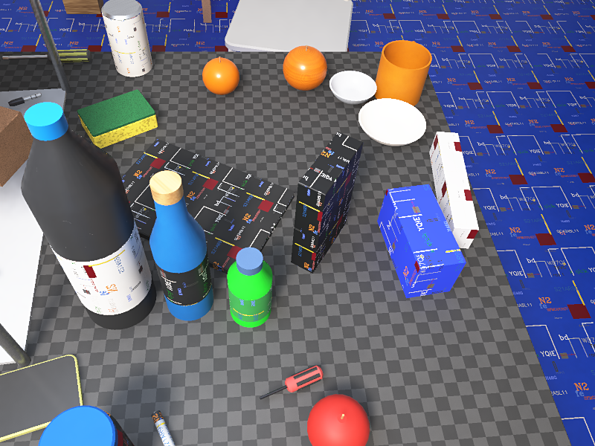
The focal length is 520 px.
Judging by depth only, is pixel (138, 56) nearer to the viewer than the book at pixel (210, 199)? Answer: no
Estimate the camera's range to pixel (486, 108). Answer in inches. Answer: about 95.5 inches
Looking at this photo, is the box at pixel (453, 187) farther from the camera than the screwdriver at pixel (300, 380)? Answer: yes
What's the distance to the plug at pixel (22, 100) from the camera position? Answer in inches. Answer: about 34.4 inches
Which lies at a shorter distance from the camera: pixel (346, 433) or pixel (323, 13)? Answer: pixel (346, 433)
